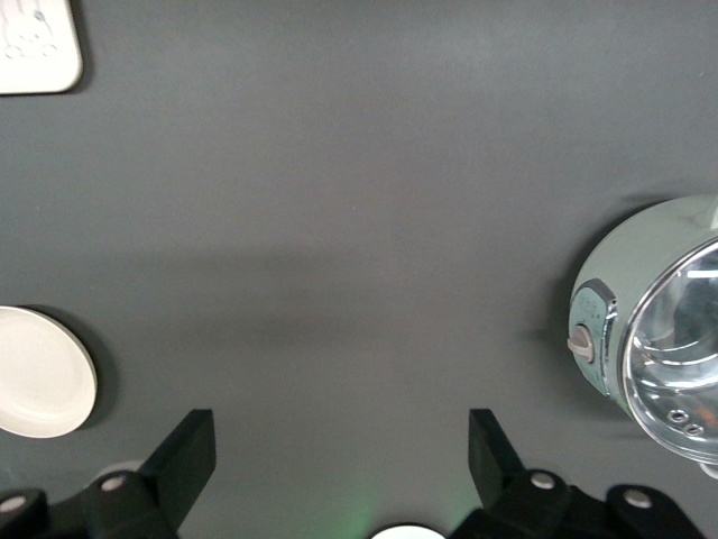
1. From the viewpoint of this shot, is the pot near [656, 326] under 60cm away?
(A) Yes
(B) No
(A)
2. Point [101, 494] and point [250, 206]: which one is nearer to the camera?
(A) point [250, 206]
(B) point [101, 494]
(B)
3. At what distance from the camera does point [600, 21] appear?
(A) 42.2cm
(B) 441.7cm
(C) 92.3cm
(D) 201.9cm
(A)
4. Tell me the distance from the camera to point [420, 110].
(A) 400.4cm
(B) 45.8cm
(C) 94.4cm
(D) 194.4cm
(B)
5. depth of point [77, 119]
(A) 24.1cm
(B) 34.1cm
(C) 48.3cm
(D) 17.0cm
(C)
